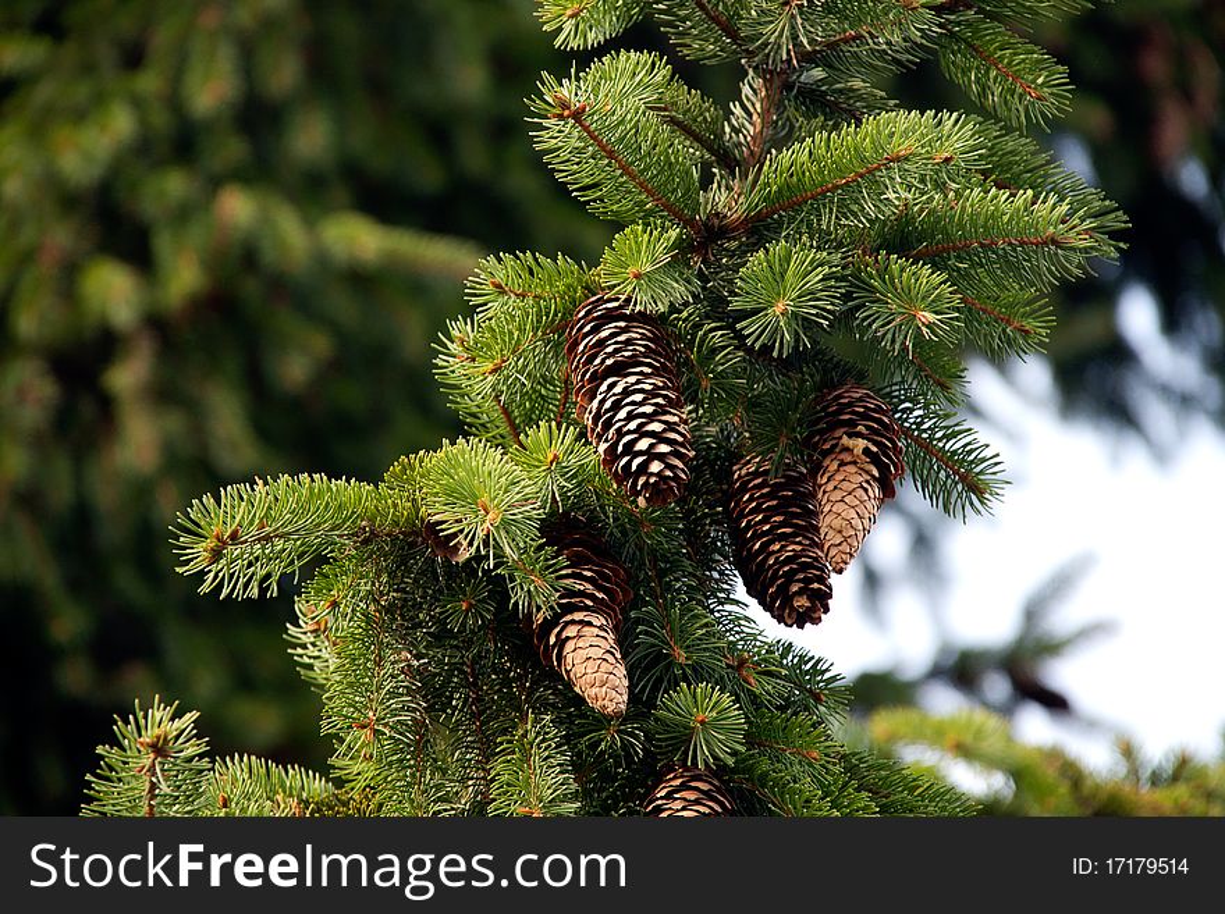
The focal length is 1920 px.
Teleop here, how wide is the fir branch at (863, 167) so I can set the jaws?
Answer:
46 millimeters
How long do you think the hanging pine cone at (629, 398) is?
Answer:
98 millimeters
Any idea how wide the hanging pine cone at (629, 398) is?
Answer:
47 millimeters
